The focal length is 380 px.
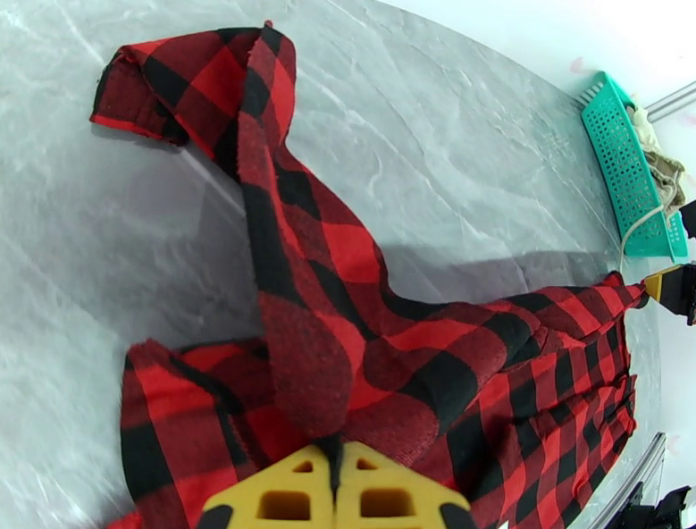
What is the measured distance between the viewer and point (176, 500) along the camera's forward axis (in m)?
0.153

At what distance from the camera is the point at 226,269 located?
213mm

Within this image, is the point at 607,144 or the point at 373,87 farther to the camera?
the point at 607,144

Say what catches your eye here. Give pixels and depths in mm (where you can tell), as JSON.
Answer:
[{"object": "teal basket", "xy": [621, 163], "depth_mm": 484}, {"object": "sleeve", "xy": [257, 155]}]

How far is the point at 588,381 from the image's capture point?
0.357 meters

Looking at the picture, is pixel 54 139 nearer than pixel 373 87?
Yes

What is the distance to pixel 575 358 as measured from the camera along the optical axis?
347 millimetres

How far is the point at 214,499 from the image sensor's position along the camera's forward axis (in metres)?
0.060

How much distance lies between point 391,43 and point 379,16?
0.148ft

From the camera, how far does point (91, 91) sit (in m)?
0.191

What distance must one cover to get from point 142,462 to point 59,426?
0.054m

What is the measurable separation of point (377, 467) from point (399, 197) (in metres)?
0.235

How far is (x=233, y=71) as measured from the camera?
0.687ft

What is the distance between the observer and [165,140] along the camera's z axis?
0.210 m

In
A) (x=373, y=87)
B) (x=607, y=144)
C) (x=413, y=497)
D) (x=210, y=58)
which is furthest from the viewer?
(x=607, y=144)

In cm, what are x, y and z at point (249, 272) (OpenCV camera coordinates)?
(-5.8, 0.5, 21.9)

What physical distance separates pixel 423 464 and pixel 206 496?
151mm

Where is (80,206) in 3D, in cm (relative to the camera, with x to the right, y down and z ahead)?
(-15.8, -3.5, 17.8)
